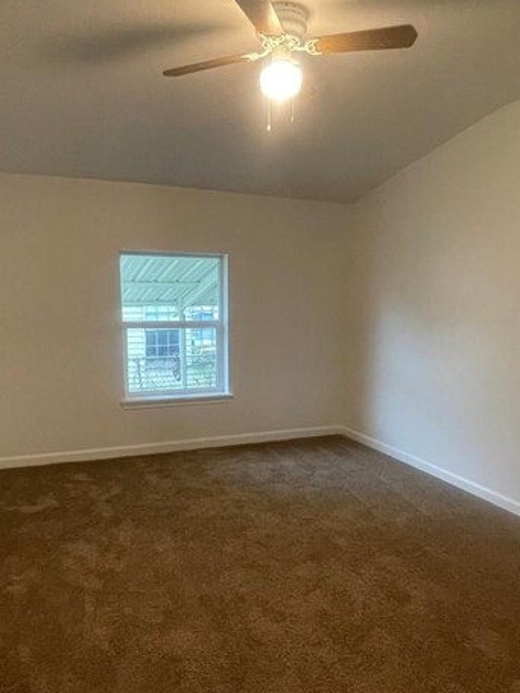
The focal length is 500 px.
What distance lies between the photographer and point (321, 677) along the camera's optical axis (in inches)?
66.6

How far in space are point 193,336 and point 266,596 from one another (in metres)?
2.75

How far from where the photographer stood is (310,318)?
16.1 feet

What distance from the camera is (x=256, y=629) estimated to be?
6.38 feet

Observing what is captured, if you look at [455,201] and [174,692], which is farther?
[455,201]

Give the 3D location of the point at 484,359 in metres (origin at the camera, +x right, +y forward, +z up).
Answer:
(1.49, 3.42, -0.12)

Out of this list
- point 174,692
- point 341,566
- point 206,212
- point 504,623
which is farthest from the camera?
point 206,212

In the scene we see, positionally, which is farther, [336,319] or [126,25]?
[336,319]

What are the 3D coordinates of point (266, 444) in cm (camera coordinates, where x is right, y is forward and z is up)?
(5, 468, -96)

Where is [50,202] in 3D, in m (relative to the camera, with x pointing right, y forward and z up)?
(-1.63, 3.97, 1.08)

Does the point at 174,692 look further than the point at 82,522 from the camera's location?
No

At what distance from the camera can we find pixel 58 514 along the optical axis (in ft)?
9.95

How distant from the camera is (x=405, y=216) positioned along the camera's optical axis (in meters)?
4.22

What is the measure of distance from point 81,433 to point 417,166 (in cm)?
343

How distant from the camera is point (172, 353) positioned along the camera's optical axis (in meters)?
4.52

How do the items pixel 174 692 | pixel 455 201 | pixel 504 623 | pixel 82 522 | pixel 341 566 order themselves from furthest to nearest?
pixel 455 201 → pixel 82 522 → pixel 341 566 → pixel 504 623 → pixel 174 692

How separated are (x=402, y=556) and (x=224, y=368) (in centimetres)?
248

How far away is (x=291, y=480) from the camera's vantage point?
371cm

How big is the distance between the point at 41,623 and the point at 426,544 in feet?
6.52

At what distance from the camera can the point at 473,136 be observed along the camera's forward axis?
11.5 ft

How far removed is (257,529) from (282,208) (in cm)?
296

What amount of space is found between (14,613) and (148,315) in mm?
2749

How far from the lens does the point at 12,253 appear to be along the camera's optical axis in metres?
3.87
